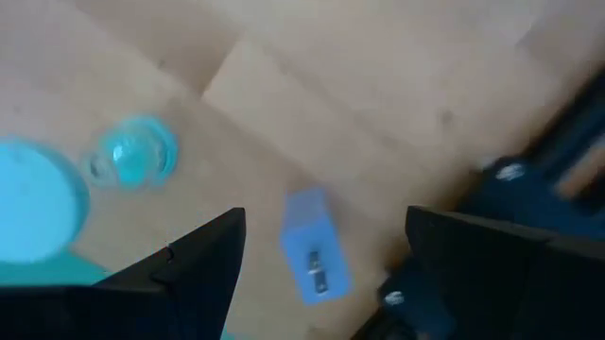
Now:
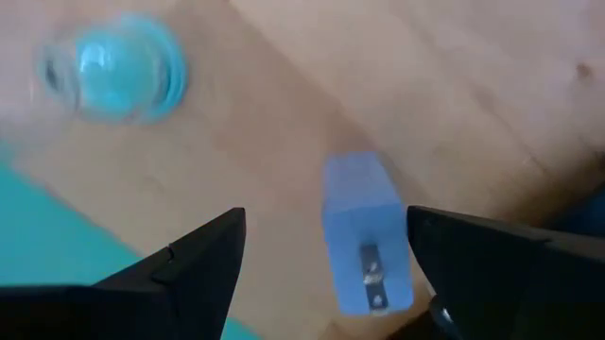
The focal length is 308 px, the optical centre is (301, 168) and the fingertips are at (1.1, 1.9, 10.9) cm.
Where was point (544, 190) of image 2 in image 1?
[437, 199]
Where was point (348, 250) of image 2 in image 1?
[299, 256]
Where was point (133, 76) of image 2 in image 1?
[144, 157]
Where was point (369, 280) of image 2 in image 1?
[314, 273]
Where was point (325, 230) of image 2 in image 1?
[281, 244]
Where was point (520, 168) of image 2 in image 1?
[421, 185]
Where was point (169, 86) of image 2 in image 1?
[166, 160]
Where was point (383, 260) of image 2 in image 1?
[321, 258]
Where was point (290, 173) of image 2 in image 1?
[259, 210]
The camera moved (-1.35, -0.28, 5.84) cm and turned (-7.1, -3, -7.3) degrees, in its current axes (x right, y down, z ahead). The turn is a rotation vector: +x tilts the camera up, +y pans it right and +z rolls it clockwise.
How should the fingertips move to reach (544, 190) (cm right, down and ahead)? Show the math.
Same point in image 1: (437, 199)
Lens distortion: small
With the camera's turn undone = (437, 199) rotated by (7.1, 3, 7.3) degrees = (453, 179)
Parallax in x = 453 - 544 = -91 px
Pixels from centre = 453 - 301 = 152 px
Depth = (focal length * move right - pixels from centre * move ahead) / parallax = (308 * (-1.35) - 152 * 5.84) / (-91) = (-415.8 - 887.68) / (-91) = -1303.48 / (-91) = 14.3 cm
Right of the camera = (x - centre x) * depth / focal length = (544 - 301) * 14.3 / 308 = 11.3 cm
Down from the camera = (y - centre y) * depth / focal length = (190 - 168) * 14.3 / 308 = 1.0 cm
Offset = (right, down, depth) - fingertips = (11.3, 1.0, 14.3) - (1.1, 1.9, 10.9) = (10.2, -0.9, 3.4) cm
Between the fingers? no
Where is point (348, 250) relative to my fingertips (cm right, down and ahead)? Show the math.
Same point in image 1: (299, 256)
Lens distortion: small
With the camera's turn undone = (299, 256) rotated by (7.1, 3, 7.3) degrees = (306, 216)
Parallax in x = 306 - 348 = -42 px
Pixels from centre = 306 - 301 = 5 px
Depth = (focal length * move right - pixels from centre * move ahead) / parallax = (308 * (-1.35) - 5 * 5.84) / (-42) = (-415.8 - 29.2) / (-42) = -445 / (-42) = 10.6 cm
Right of the camera = (x - centre x) * depth / focal length = (348 - 301) * 10.6 / 308 = 1.6 cm
Down from the camera = (y - centre y) * depth / focal length = (250 - 168) * 10.6 / 308 = 2.8 cm
Offset = (right, down, depth) - fingertips = (1.6, 2.8, 10.6) - (1.1, 1.9, 10.9) = (0.5, 0.9, -0.3) cm
Between the fingers? yes
